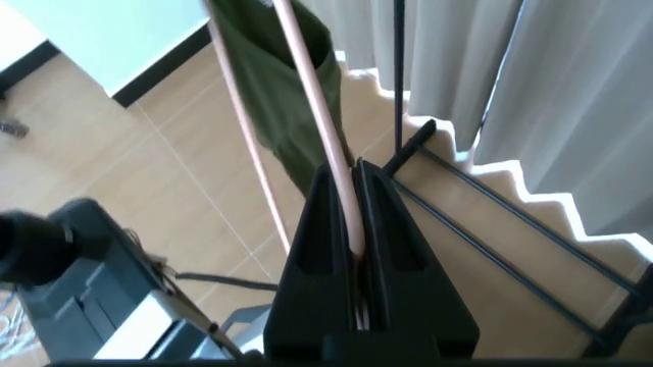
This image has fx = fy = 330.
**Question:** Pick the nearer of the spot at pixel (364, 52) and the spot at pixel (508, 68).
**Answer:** the spot at pixel (508, 68)

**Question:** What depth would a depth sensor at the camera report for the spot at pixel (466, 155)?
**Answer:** approx. 1.121 meters

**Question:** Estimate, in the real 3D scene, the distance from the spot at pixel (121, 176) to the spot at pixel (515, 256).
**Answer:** approx. 1.553 meters

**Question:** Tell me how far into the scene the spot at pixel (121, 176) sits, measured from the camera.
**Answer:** approx. 1.451 meters

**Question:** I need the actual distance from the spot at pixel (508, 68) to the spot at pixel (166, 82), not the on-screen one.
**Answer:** approx. 1.472 meters

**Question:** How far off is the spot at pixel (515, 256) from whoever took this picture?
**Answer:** approx. 0.969 meters

